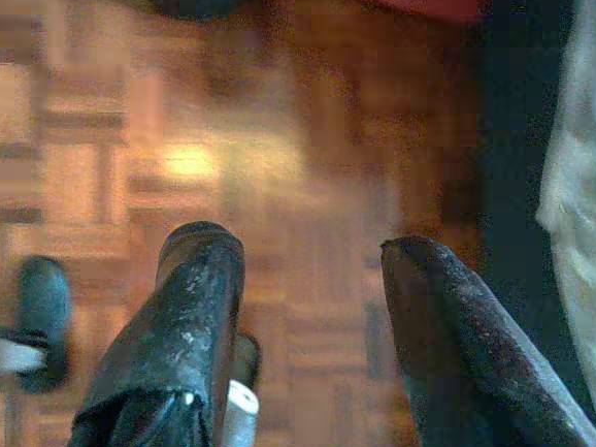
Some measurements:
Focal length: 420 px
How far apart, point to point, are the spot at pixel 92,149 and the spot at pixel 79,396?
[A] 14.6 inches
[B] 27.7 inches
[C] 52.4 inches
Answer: [A]
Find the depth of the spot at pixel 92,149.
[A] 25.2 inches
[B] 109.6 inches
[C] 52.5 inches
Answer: [A]
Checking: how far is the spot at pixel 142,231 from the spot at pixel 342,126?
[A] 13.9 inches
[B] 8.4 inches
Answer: [A]
